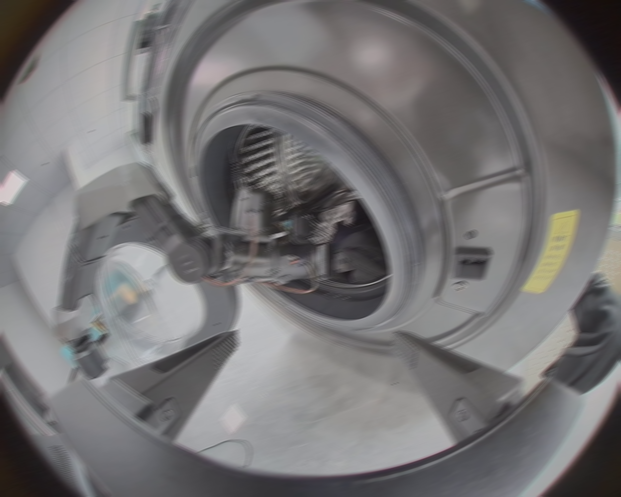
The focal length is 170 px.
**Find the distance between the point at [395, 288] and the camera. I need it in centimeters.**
~12.5cm

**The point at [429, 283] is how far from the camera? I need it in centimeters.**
~11.0cm

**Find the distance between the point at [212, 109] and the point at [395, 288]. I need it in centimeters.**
~21.9cm

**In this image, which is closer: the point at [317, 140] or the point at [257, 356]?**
the point at [317, 140]

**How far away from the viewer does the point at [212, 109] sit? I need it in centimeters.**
~10.9cm

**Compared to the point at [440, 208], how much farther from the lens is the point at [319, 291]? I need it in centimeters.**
~25.4cm

